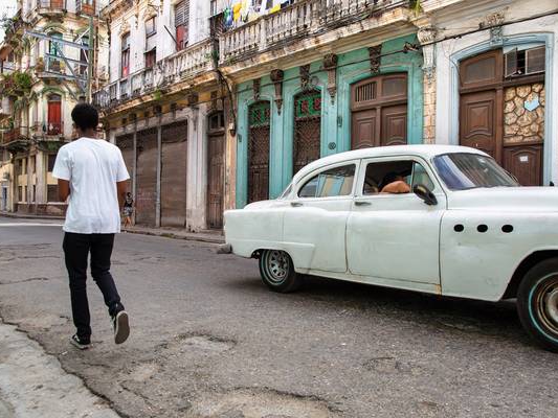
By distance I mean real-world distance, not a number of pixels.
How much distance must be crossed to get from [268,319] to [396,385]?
71.6 inches

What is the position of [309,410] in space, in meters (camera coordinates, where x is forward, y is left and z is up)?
(2.70, -0.17, -1.12)

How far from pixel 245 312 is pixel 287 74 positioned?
36.1 feet

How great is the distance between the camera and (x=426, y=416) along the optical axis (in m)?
2.61

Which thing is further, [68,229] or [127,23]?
[127,23]

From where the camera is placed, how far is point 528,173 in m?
9.62

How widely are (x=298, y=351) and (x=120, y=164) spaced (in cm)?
200

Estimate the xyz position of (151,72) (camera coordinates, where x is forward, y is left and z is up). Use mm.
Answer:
(20499, 5408, 5782)

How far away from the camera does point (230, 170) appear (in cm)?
1659

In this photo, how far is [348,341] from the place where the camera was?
3933mm

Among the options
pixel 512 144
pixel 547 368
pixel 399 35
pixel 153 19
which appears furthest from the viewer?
pixel 153 19

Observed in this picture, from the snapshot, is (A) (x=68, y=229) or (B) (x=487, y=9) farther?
(B) (x=487, y=9)

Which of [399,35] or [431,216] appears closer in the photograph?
[431,216]

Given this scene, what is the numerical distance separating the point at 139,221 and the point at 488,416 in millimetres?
21140

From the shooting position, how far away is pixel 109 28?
2558 cm

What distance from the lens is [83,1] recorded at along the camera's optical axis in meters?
37.1

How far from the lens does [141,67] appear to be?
73.4ft

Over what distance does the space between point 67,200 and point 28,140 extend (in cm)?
3922

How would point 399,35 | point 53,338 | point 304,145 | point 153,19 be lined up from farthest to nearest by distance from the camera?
point 153,19 → point 304,145 → point 399,35 → point 53,338

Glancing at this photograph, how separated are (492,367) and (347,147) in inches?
387

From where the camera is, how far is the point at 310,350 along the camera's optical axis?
12.1 feet

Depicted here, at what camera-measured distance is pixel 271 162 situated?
49.5 feet

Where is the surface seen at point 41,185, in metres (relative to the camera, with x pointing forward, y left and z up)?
(36.69, 18.06, 1.79)
